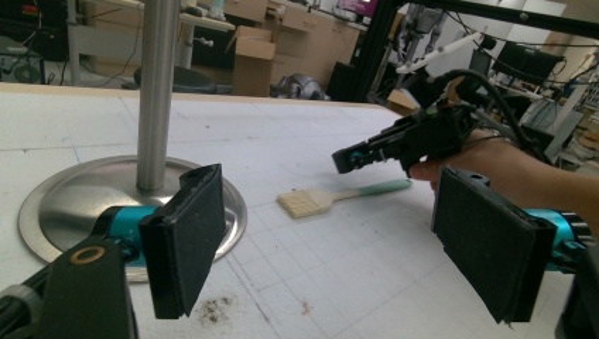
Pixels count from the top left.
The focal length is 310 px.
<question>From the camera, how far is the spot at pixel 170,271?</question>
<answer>68 mm</answer>
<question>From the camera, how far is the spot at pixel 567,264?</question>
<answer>67 mm</answer>
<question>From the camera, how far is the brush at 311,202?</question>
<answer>297 mm</answer>
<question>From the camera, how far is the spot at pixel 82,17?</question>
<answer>1782 mm</answer>
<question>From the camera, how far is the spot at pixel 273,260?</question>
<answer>222 mm</answer>
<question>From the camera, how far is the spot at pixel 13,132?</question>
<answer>274 mm</answer>
